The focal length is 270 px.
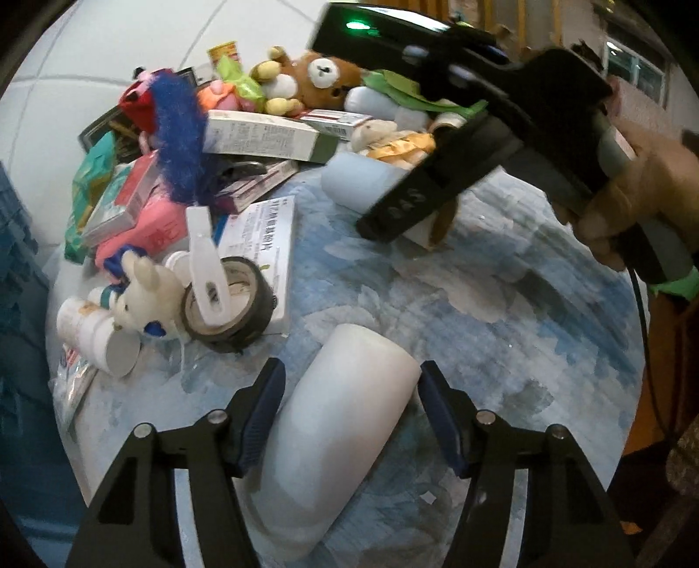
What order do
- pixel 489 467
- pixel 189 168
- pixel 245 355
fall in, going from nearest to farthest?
pixel 489 467
pixel 245 355
pixel 189 168

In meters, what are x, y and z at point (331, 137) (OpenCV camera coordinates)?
(-0.018, -0.166, 0.248)

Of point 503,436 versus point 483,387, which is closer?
point 503,436

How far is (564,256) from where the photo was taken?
0.548 feet

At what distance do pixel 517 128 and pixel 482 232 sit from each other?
0.443 feet

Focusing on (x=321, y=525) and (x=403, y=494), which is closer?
(x=321, y=525)

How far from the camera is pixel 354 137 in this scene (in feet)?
0.836

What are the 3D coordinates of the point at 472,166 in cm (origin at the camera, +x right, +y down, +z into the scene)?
(4.3, -4.5, 7.8)

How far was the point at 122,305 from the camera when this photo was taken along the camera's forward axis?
12.5cm

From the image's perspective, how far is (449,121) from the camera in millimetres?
227

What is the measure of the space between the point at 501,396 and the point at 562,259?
131 mm

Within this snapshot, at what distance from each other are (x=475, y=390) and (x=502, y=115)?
5.09 inches

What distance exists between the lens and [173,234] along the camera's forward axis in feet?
0.615

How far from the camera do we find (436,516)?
0.092 m

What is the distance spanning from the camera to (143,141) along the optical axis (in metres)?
0.289

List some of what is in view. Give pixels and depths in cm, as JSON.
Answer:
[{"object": "table", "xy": [503, 332], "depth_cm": 14.3}, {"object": "white roll", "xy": [345, 420], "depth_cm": 8.7}]

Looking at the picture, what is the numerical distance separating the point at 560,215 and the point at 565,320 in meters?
0.080

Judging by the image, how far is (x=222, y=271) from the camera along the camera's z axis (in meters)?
0.142
